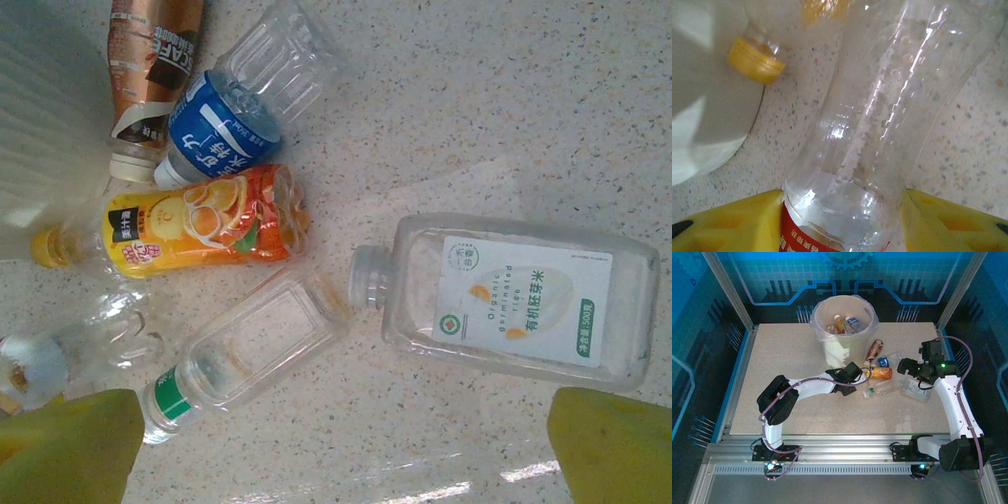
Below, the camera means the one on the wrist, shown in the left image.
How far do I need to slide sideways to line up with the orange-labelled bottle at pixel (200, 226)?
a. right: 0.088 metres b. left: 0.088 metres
b. left: 0.088 metres
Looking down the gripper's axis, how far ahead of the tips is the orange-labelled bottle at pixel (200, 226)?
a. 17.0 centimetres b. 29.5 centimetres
a. 17.0 centimetres
